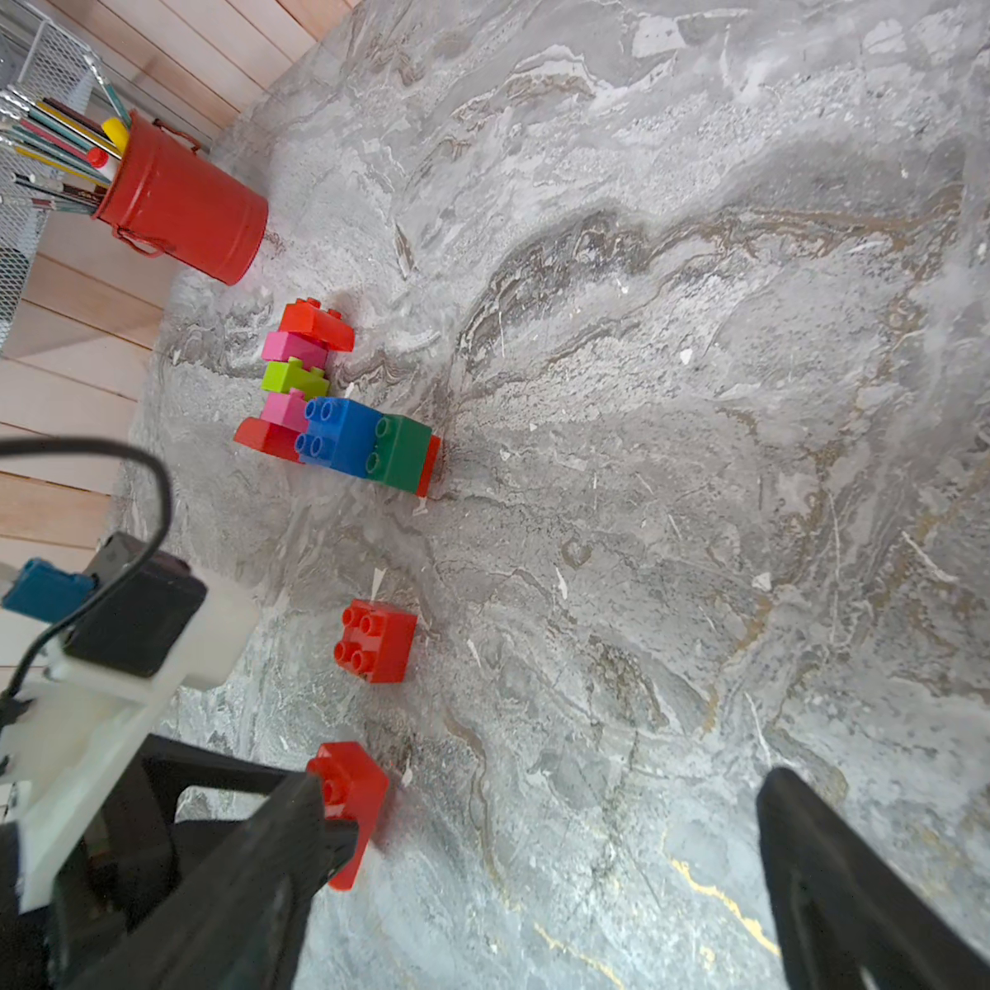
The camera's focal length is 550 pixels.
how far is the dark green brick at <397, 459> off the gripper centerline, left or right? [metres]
Left: 0.073m.
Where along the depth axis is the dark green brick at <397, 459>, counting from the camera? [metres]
0.267m.
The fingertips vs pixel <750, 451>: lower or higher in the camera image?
Lower.
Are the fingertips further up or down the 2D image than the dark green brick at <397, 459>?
Down.
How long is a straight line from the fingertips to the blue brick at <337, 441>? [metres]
0.206m.
